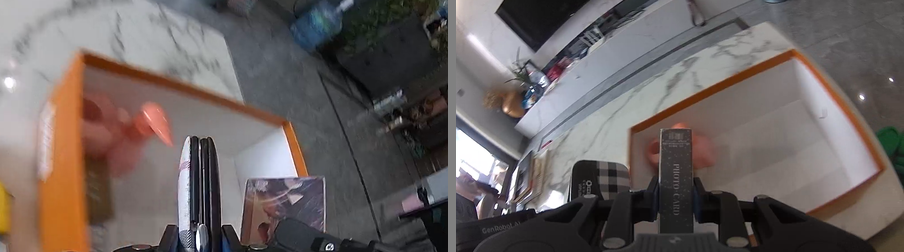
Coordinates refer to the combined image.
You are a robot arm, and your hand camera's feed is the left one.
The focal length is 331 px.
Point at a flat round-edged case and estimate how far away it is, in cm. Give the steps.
Position in the image: (199, 213)
Endpoints: (177, 230), (221, 230)
Span in pixels = 221 − 177 = 44 px
Physical span ≈ 1.8 cm
Distance from the camera = focal length × physical span ÷ span in pixels = 331 × 1.8 ÷ 44 = 13.5 cm
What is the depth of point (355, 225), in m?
1.71
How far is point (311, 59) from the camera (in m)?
2.48
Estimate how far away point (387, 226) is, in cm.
210.9
